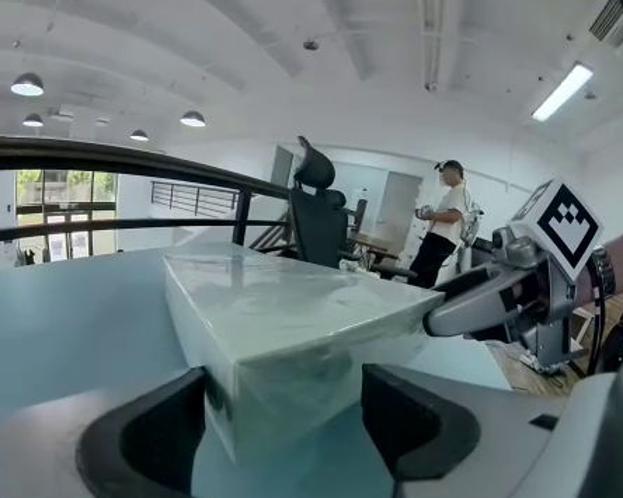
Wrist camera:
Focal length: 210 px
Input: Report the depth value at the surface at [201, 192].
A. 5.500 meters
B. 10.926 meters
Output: A. 5.500 meters
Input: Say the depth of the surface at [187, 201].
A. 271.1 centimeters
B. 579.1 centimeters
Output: B. 579.1 centimeters
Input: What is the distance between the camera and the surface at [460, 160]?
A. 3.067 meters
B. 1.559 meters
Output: A. 3.067 meters
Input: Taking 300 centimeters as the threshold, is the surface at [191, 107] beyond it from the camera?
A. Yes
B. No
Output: A. Yes
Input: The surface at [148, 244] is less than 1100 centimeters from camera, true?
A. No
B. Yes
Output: B. Yes
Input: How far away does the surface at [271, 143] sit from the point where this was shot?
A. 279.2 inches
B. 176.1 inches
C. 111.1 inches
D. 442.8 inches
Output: B. 176.1 inches
